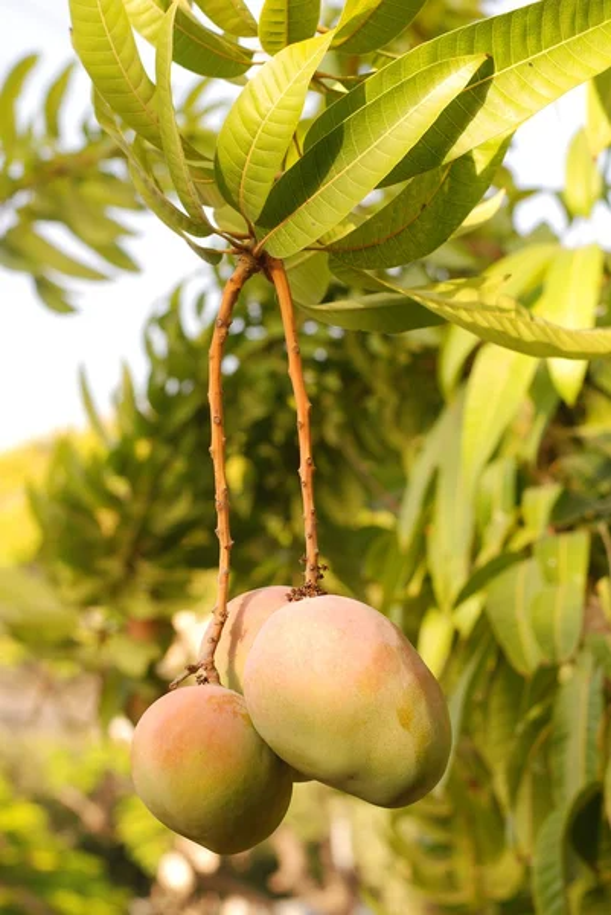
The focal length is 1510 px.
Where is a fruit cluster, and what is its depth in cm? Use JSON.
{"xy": [291, 722], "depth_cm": 63.4}
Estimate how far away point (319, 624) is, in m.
0.65
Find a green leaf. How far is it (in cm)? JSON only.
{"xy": [357, 157], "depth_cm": 66.7}
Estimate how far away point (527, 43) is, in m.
0.67
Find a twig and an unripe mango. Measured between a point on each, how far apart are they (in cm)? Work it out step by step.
Twig: pixel (218, 467), depth ≈ 68.4 cm
Unripe mango: pixel (348, 700), depth ≈ 63.1 cm
Offset in the image plane ≈ 11.2 cm
Depth offset = 68.4 - 63.1 = 5.3 cm
Total distance = sqrt(offset in the image plane^2 + depth offset^2) = sqrt(11.2^2 + 5.3^2) = 12.4 cm
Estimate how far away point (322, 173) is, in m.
0.68
